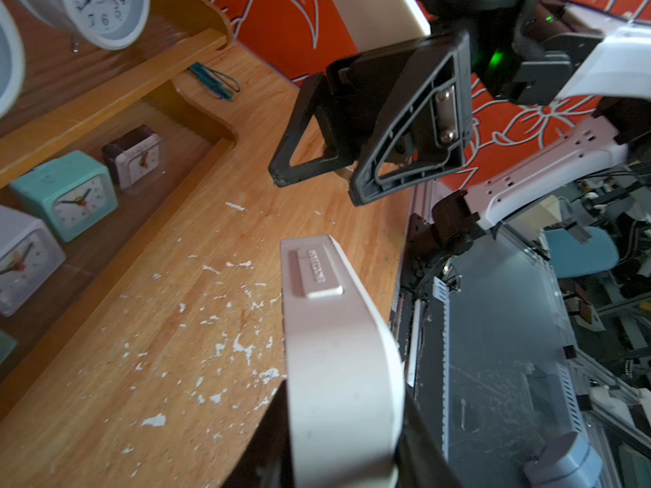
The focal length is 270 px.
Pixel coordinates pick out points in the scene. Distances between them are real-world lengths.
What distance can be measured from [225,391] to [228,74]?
54.3 cm

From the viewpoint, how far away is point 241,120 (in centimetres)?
51.0

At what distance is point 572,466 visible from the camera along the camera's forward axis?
362 millimetres

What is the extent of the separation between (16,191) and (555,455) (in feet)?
2.273

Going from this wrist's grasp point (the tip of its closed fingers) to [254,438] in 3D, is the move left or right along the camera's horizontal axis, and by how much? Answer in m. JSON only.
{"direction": "left", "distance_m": 0.023}

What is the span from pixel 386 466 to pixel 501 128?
31.02 inches

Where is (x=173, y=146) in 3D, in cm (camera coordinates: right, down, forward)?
(-22.2, -13.4, 40.9)

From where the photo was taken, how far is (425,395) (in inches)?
16.19

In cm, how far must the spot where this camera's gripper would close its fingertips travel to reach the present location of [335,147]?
16.9

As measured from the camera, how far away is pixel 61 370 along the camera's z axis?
0.254 m

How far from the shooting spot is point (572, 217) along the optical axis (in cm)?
110.9

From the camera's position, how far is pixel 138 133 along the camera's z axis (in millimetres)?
311

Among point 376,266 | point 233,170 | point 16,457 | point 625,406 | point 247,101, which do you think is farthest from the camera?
point 625,406

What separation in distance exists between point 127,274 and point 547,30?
1.420ft

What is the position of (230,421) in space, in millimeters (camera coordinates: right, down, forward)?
(-96, 169, 290)

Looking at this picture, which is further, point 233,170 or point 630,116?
point 233,170

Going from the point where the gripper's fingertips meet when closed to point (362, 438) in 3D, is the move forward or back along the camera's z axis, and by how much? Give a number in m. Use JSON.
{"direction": "back", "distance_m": 0.036}

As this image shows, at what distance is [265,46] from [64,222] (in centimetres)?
62.6

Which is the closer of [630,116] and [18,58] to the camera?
[18,58]

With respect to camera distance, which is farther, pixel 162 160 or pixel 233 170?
pixel 233 170

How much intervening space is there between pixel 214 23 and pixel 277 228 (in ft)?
0.837

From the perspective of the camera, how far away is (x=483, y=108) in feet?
2.082

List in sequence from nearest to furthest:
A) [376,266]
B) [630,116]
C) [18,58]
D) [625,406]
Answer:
[18,58] → [630,116] → [376,266] → [625,406]

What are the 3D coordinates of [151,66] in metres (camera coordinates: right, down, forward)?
(-0.158, -0.151, 0.253)

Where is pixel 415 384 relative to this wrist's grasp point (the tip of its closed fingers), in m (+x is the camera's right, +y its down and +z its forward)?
(0.132, 0.150, 0.315)

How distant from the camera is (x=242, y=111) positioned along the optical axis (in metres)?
0.525

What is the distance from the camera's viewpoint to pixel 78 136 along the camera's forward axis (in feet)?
0.644
